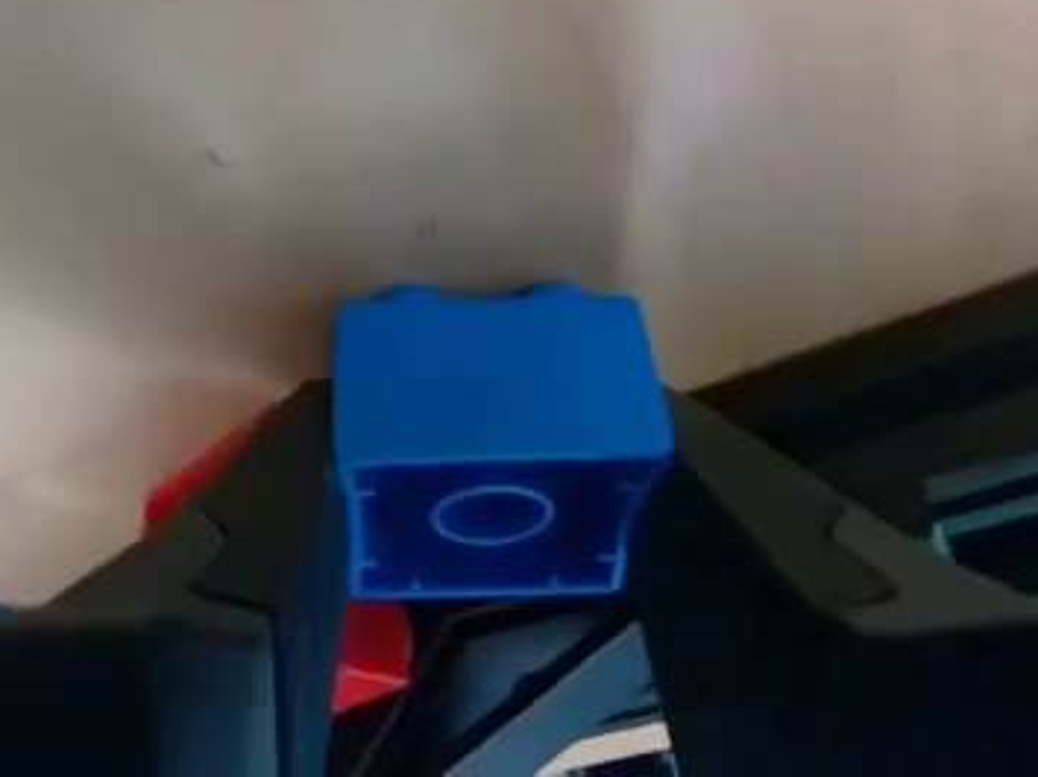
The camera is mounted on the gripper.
The width across the blue block located at (499,397) works out to three centimetres.
The blue block located at (499,397) is at a depth of nine centimetres.
